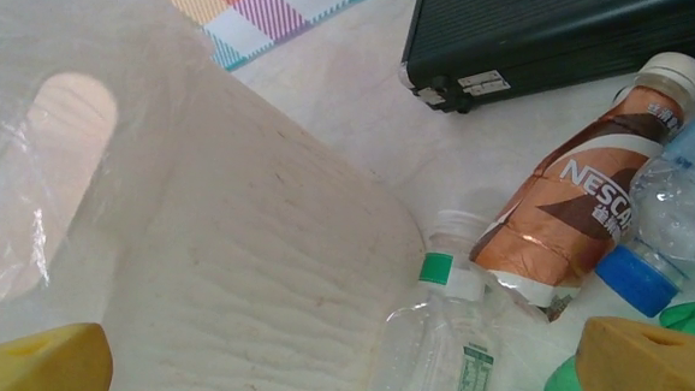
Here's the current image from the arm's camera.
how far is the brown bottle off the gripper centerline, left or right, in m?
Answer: right 0.115m
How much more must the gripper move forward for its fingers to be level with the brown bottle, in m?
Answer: 0.134m
